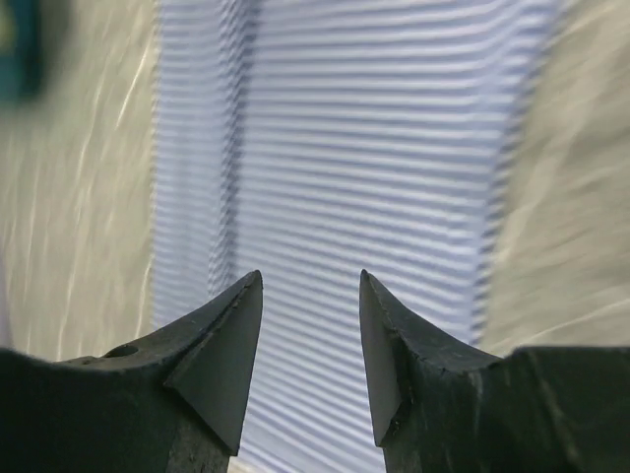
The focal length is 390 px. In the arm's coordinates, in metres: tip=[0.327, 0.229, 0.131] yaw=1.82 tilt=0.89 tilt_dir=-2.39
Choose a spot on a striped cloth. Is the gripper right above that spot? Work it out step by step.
Striped cloth: pixel (355, 122)
Where the gripper would land: (411, 244)
Error right in the picture ≈ -0.041 m
Error up in the picture ≈ 0.079 m
Picture right, in the arm's axes = (cos(yaw), sin(yaw)) = (cos(1.82), sin(1.82)) = (-0.247, 0.969)
Picture up, in the arm's axes = (-sin(yaw), cos(yaw)) = (-0.969, -0.247)
Move = error right × picture right + error up × picture up = -0.041 × (-0.247, 0.969) + 0.079 × (-0.969, -0.247) = (-0.066, -0.059) m
Target = tip + move = (0.327, 0.229) + (-0.066, -0.059) = (0.261, 0.170) m
Length of the move = √((-0.066)² + (-0.059)²) = 0.089 m
Lined up (within 0.02 m)? 0.089 ≥ 0.02, so no
